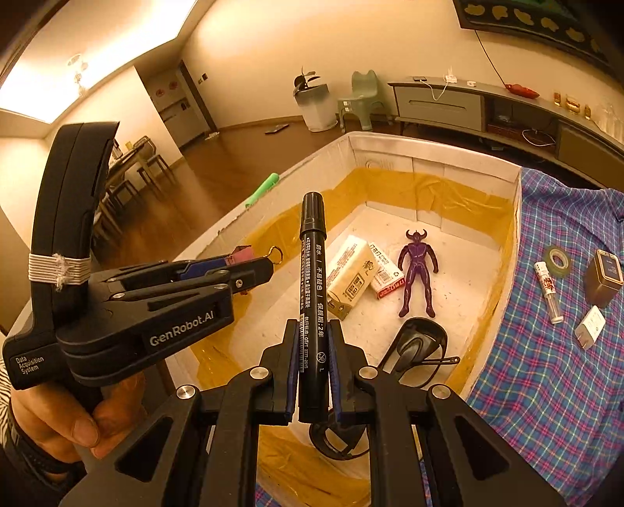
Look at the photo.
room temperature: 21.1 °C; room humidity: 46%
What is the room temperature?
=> The room temperature is 21.1 °C.
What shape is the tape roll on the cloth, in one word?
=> Round
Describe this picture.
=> A gripper holds a black marker over an open white box containing a purple horned figure, small cartons and a black corded item, with a plaid cloth beside it and a living room behind.
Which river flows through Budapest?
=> The Danube
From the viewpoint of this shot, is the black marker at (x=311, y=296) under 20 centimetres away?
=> yes
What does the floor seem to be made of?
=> The floor looks like it is made of wood.
